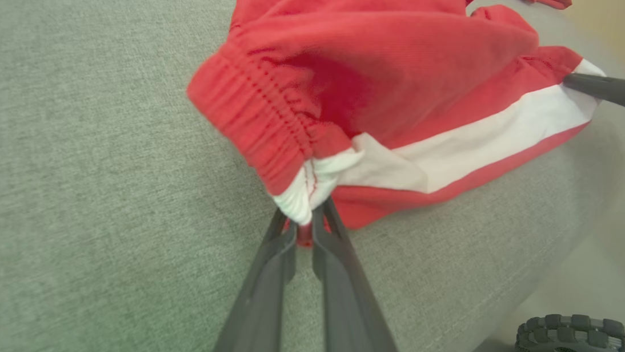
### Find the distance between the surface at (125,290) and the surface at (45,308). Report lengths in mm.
25 millimeters

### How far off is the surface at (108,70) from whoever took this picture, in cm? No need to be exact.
14 centimeters

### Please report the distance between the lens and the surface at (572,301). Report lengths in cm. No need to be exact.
54 centimeters

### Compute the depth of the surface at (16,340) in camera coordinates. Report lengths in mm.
77 millimeters

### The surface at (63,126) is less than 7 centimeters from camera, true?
no

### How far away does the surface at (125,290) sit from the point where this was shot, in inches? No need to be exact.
4 inches

